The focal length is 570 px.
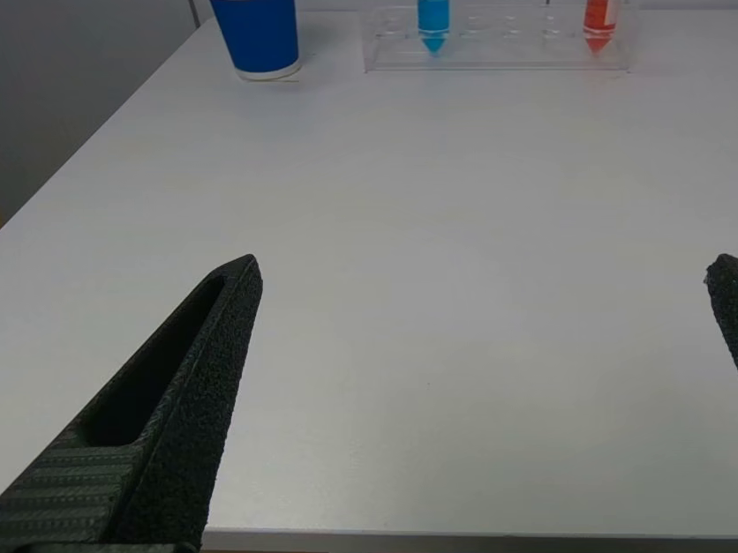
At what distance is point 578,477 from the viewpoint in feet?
0.715

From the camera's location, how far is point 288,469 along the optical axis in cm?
23.9

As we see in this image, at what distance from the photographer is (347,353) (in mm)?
282

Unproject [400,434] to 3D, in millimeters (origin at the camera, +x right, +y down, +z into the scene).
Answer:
(14, 68, 245)

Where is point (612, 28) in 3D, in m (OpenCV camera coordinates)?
(0.223, -0.227, 0.498)

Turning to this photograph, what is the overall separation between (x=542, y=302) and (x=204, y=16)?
612 mm

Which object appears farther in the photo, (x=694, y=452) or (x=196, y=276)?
(x=196, y=276)

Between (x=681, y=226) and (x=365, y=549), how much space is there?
0.848ft

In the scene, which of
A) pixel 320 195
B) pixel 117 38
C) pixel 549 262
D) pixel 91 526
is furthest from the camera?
pixel 117 38

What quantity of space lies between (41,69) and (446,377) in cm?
78.9

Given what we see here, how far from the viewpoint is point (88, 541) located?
0.066m

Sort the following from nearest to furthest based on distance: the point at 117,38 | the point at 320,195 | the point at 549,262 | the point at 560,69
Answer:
the point at 549,262, the point at 320,195, the point at 560,69, the point at 117,38

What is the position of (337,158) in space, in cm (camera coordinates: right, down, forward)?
(-2.1, -8.6, 42.3)

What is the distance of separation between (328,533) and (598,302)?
17.5cm

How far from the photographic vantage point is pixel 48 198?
0.420 m

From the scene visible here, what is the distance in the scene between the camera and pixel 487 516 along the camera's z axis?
21.2cm

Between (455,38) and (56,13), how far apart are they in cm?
51.4

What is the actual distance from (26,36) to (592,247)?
2.561ft

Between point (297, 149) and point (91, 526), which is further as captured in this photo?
point (297, 149)

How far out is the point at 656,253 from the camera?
31.1 centimetres

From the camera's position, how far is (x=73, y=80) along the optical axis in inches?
32.29

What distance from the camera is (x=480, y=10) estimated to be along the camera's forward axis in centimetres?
57.3

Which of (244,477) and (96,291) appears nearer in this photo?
(244,477)
